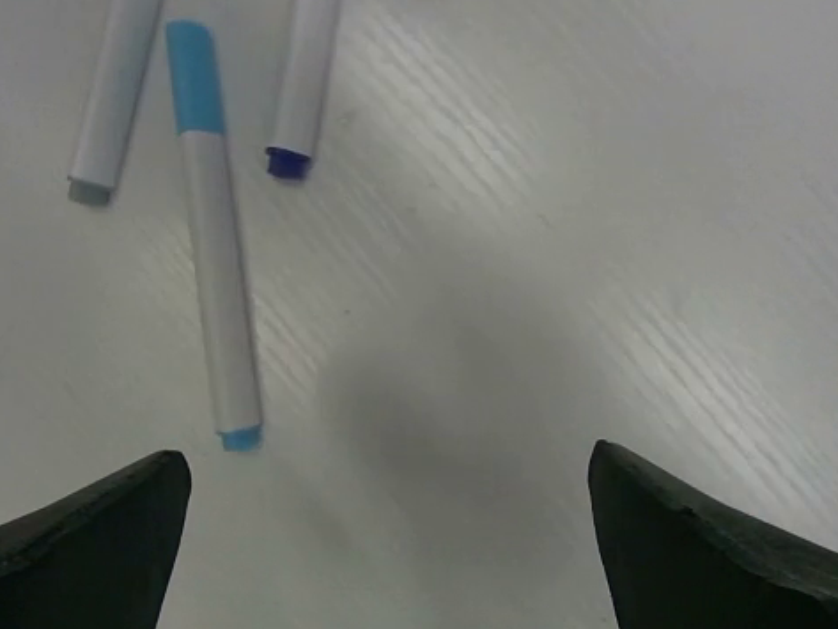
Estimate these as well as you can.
how much further forward from the fingertips to the blue cap seen at 197,91
105 millimeters

Please say if the blue cap seen at 197,91 is on the left or right of the tool.
left

